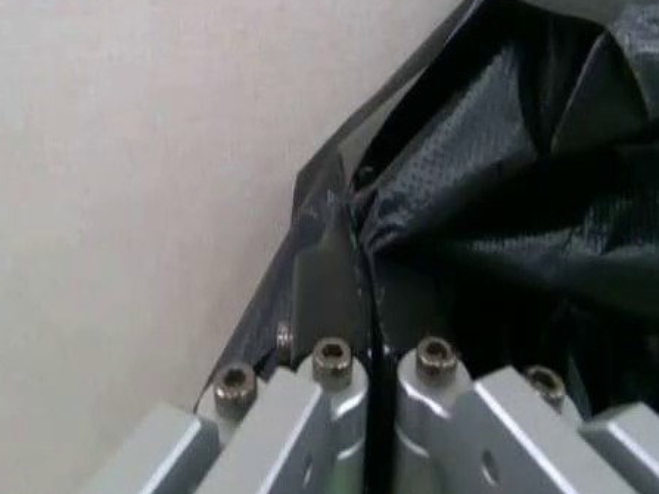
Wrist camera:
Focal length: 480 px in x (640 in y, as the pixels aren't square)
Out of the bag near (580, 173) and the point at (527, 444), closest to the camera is the point at (527, 444).
